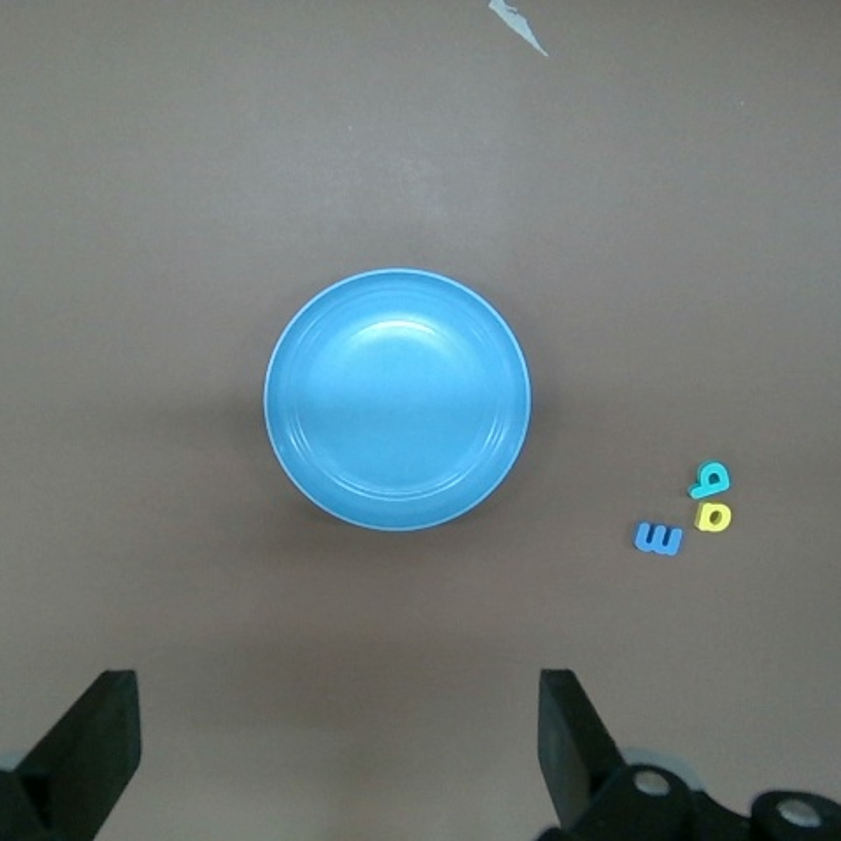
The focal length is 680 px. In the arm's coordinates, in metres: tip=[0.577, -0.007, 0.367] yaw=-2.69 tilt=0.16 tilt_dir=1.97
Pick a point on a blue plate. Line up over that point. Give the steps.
Blue plate: pixel (398, 398)
Where the gripper would land: (374, 394)
Error right in the image ≈ 0.019 m
Error up in the image ≈ -0.004 m
Image right, in the arm's axes = (cos(yaw), sin(yaw)) = (cos(-2.69), sin(-2.69)) = (-0.900, -0.436)
Image up, in the arm's axes = (-sin(yaw), cos(yaw)) = (0.436, -0.900)
Move = error right · image right + error up · image up = 0.019 · (-0.900, -0.436) + (-0.004) · (0.436, -0.900) = (-0.019, -0.005) m
New position = tip + move = (0.577, -0.007) + (-0.019, -0.005) = (0.558, -0.012) m
Distance to move = √((-0.019)² + (-0.005)²) = 0.01965 m
Lined up to begin with (within 0.02 m)? 0.01965 < 0.02, so yes
